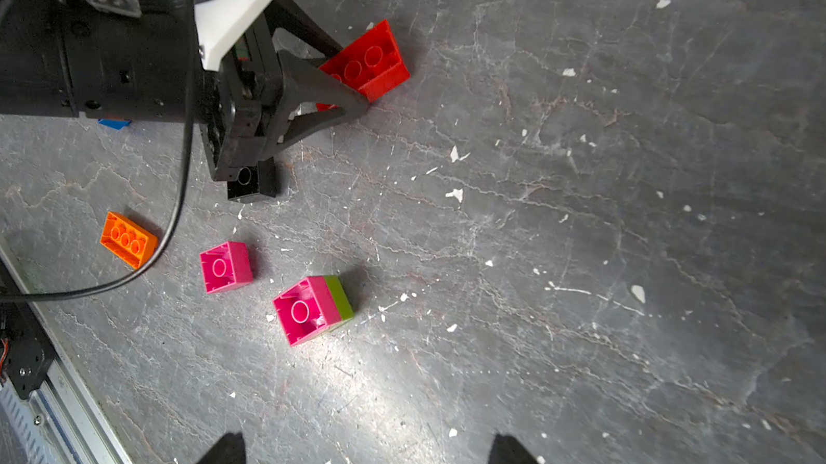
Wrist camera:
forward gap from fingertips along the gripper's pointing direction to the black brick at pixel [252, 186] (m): 0.196
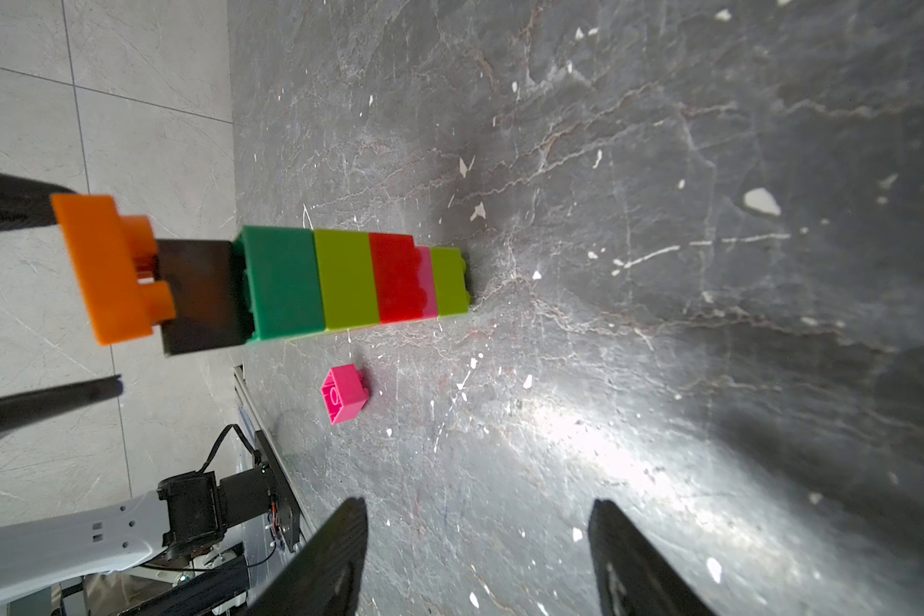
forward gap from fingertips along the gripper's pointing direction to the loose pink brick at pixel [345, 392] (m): 0.150
